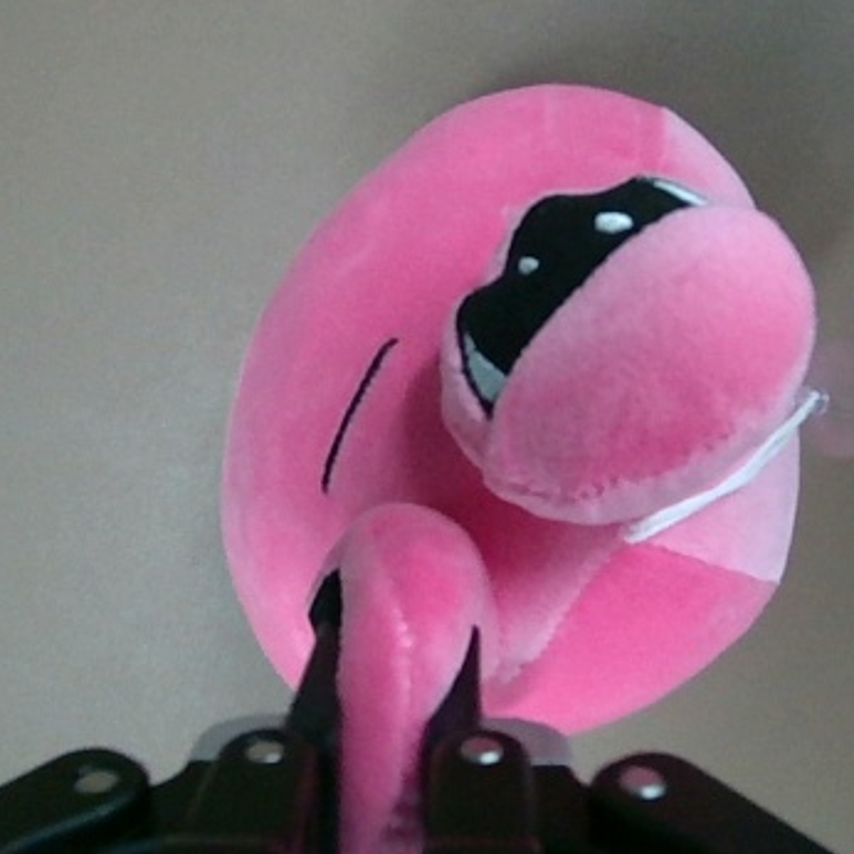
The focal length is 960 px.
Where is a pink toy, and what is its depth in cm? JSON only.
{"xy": [519, 408], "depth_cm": 13.7}
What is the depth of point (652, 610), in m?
0.19
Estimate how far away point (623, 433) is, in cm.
13.1
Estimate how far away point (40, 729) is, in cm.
34.7
